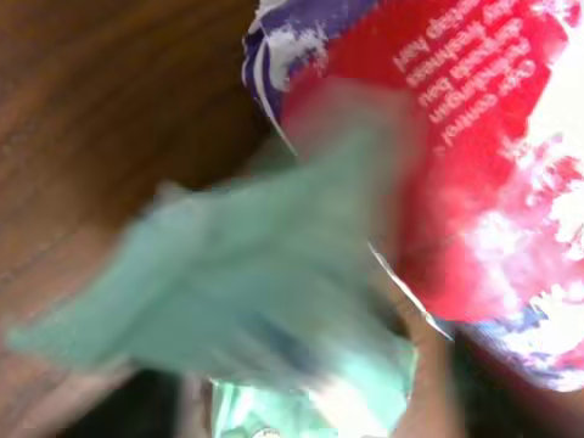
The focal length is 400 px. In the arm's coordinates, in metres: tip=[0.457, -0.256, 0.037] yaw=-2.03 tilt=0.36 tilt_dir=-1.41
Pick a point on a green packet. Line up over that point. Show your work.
Green packet: at (248, 280)
Spot straight below the gripper: (301, 356)
Offset right in the image ≈ -0.012 m
Offset up in the image ≈ 0.020 m
Image right, in the arm's axes = (cos(yaw), sin(yaw)) = (cos(-2.03), sin(-2.03)) = (-0.443, -0.896)
Image up, in the arm's axes = (-sin(yaw), cos(yaw)) = (0.896, -0.443)
Move = offset right · image right + offset up · image up = -0.012 · (-0.443, -0.896) + 0.020 · (0.896, -0.443) = (0.023, 0.002) m
Target = tip + move = (0.457, -0.256) + (0.023, 0.002) = (0.480, -0.254) m
Length of the move = √(0.023² + 0.002²) = 0.023 m
Already lined up (within 0.02 m)? 0.023 ≥ 0.02, so no
